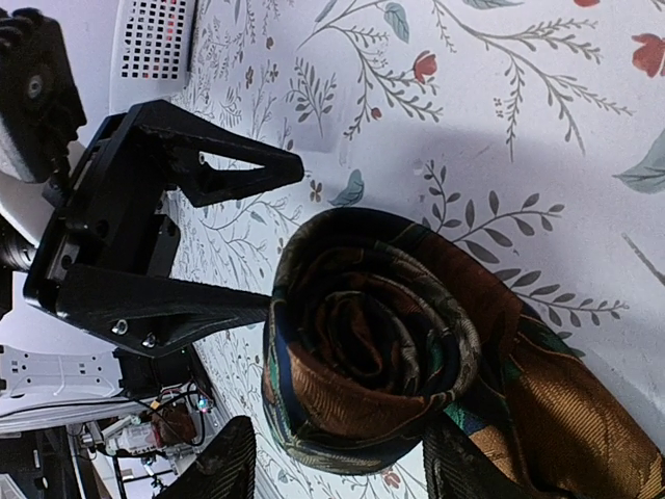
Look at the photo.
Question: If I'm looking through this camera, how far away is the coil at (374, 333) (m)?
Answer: 0.109m.

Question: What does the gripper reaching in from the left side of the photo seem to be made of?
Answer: It seems to be made of black plastic.

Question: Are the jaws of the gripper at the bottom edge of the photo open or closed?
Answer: Open

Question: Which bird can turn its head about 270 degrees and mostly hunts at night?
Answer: An owl

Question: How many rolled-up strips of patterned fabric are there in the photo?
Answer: One

